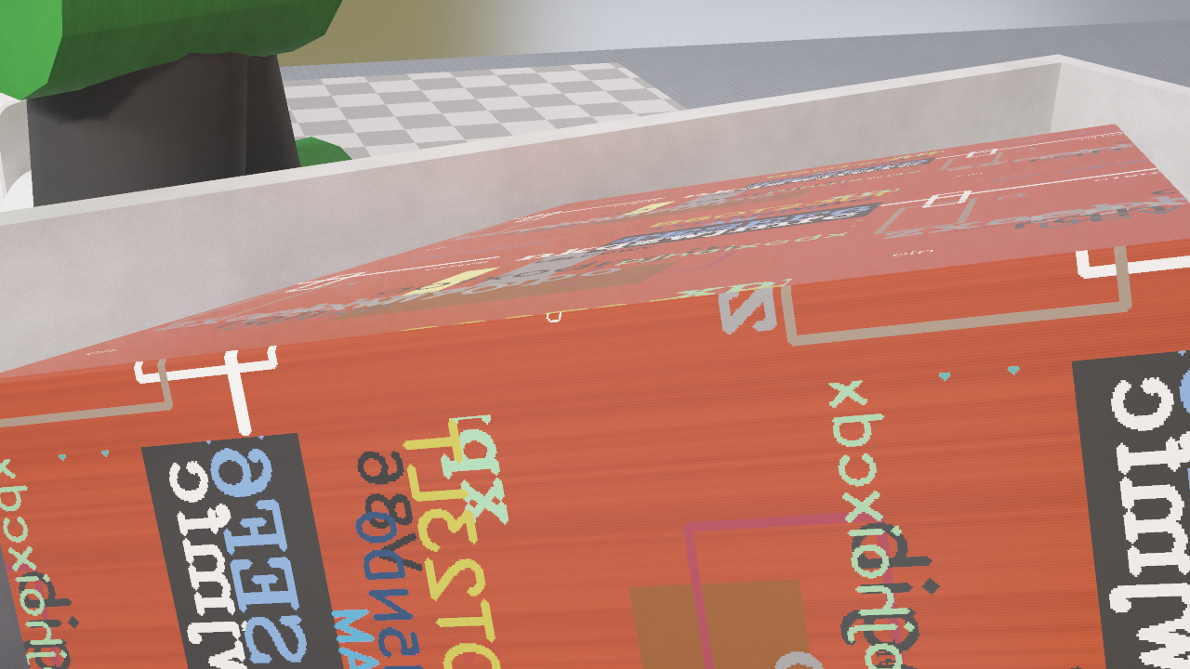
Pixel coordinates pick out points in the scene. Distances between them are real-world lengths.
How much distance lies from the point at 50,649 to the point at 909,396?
15.3cm

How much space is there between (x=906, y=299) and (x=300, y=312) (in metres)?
0.125

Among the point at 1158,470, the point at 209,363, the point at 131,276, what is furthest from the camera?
the point at 131,276

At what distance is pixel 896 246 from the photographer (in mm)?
210

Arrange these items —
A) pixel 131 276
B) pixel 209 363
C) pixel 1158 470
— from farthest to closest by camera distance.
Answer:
pixel 131 276, pixel 209 363, pixel 1158 470

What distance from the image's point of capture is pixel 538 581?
0.205 metres

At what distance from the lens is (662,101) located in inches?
56.18

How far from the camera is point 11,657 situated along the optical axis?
466 mm

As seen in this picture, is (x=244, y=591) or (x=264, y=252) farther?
(x=264, y=252)

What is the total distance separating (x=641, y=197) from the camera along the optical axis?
1.556 feet

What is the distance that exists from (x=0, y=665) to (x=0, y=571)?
3.6 cm

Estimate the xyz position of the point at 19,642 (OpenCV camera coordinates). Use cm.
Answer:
(-19.5, 10.5, 46.6)

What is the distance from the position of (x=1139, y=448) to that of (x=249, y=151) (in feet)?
1.439

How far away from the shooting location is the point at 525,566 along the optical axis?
205 millimetres

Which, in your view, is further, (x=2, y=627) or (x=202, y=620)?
(x=2, y=627)

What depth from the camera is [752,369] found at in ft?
0.619

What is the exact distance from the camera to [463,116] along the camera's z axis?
1.356m

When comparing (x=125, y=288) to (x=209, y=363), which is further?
(x=125, y=288)

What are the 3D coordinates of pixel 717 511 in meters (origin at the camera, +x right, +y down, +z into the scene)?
(0.017, 0.025, 0.194)

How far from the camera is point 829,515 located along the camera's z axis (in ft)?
0.620

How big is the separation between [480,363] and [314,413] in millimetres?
29

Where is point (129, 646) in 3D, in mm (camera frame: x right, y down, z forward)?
(-78, 53, 232)

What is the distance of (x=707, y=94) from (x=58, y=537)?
4.349m
